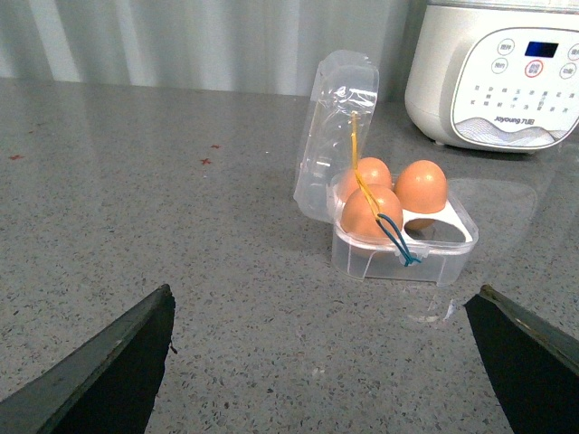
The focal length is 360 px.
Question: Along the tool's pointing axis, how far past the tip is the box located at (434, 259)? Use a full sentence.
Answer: The remaining forward travel before the fingers are even with the box located at (434, 259) is 0.126 meters.

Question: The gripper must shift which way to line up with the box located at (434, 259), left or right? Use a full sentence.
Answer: To grasp the box located at (434, 259), the jaws have to slide right.

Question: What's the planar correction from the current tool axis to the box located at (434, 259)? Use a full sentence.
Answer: The in-plane displacement from the gripper axis to the box located at (434, 259) amounts to 0.092 meters to the right and 0.077 meters down.

